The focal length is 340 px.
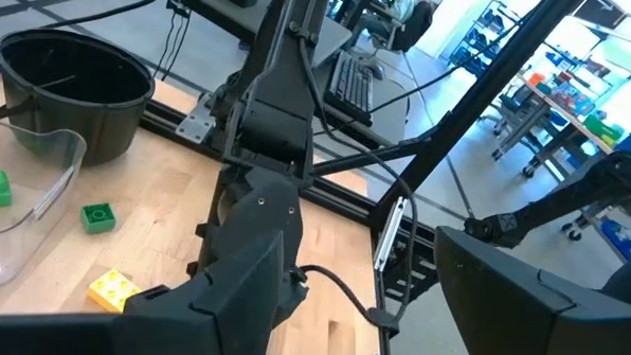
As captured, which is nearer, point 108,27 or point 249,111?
point 249,111

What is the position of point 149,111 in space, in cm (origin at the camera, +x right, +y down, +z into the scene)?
(-31.5, -12.5, 66.1)

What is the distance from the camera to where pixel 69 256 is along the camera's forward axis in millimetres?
417

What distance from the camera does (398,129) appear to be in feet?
3.436

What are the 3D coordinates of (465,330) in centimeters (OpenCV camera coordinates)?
(3.8, 3.9, 8.6)

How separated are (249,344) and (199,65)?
9.381 feet

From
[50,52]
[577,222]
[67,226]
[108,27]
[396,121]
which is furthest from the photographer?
[577,222]

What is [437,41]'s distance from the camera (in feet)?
16.467

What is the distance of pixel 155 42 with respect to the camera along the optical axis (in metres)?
2.559

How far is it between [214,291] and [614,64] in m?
5.692

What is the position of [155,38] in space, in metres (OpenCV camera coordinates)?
(-1.208, -1.046, 2.609)

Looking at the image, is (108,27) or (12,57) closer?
(12,57)

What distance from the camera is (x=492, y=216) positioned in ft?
2.420

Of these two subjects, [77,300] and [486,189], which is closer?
[77,300]

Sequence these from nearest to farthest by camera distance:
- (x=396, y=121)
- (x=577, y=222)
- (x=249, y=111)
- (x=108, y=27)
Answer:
(x=249, y=111) → (x=396, y=121) → (x=108, y=27) → (x=577, y=222)

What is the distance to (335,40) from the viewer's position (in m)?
1.164

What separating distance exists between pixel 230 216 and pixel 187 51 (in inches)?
111.59

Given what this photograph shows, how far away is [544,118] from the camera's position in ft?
13.528

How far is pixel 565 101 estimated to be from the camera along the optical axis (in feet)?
12.637

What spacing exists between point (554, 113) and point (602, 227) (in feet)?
5.248

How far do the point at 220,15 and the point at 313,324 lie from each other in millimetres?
789

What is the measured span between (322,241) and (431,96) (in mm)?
4125

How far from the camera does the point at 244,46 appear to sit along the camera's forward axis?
127.53 inches
